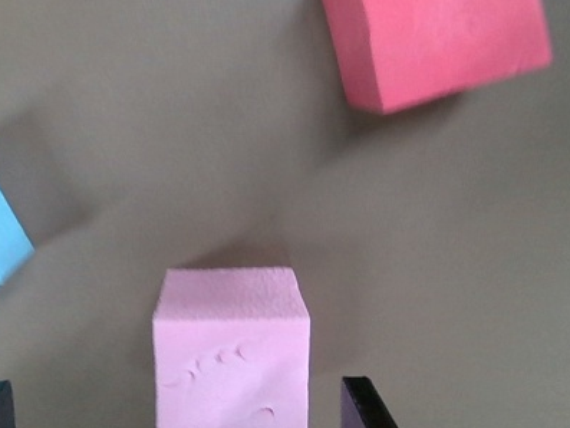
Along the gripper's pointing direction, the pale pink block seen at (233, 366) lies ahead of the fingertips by 4.3 cm.
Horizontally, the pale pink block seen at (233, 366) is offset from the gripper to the right.
